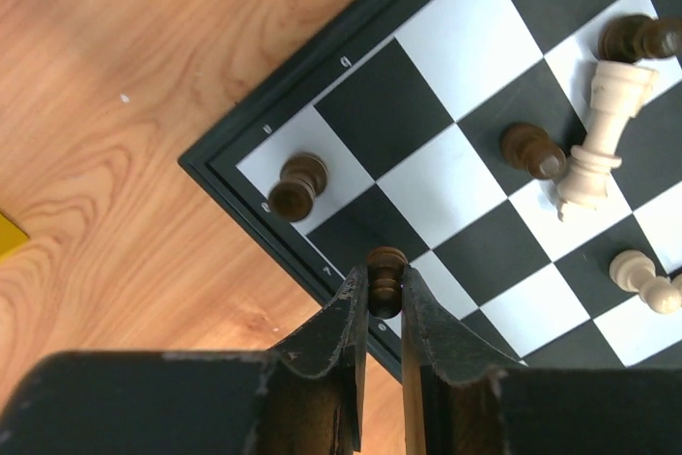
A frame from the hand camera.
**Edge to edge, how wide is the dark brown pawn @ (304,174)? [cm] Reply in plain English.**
For the dark brown pawn @ (304,174), the width is 1.2 cm.

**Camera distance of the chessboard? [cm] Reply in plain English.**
From the lens, the chessboard is about 13.9 cm away.

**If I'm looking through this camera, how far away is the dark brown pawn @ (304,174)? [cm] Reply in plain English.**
From where the picture was taken, the dark brown pawn @ (304,174) is about 13.7 cm away.

